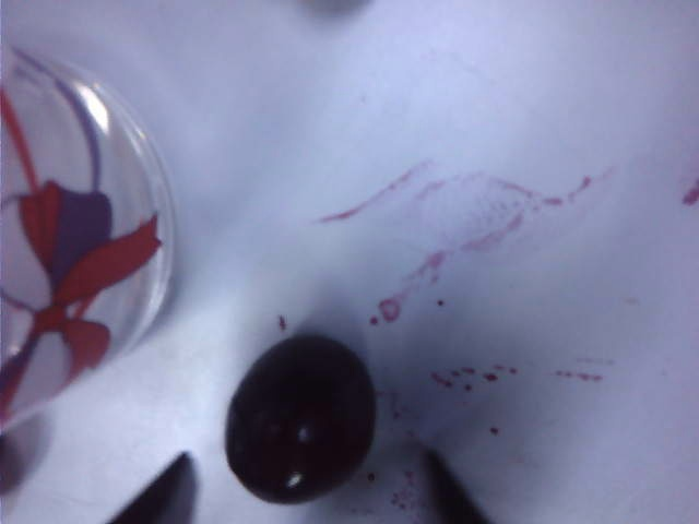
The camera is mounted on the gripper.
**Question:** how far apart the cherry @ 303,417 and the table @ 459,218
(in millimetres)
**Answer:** About 47 mm

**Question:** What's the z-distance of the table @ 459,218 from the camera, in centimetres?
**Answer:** About 9.6 cm

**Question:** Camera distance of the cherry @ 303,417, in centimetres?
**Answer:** About 8.5 cm

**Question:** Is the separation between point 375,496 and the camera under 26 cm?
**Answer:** Yes

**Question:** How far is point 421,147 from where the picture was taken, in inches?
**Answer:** About 3.8 in

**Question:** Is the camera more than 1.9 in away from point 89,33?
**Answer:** Yes

